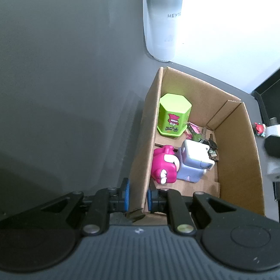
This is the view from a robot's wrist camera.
<question>Report the depth value at pixel (40,223). (in cm)</question>
<answer>5.7</answer>
<question>Report the depth value at the open cardboard box @ (239,151). (in cm)</question>
<answer>22.2</answer>
<question>Report the depth value at the green hexagonal tin @ (173,115). (in cm)</question>
<answer>23.7</answer>
<question>Report the depth value at the tall translucent container @ (161,30). (in cm)</question>
<answer>29.2</answer>
<question>Report the depth value at pixel (141,258). (in cm)</question>
<answer>4.5</answer>
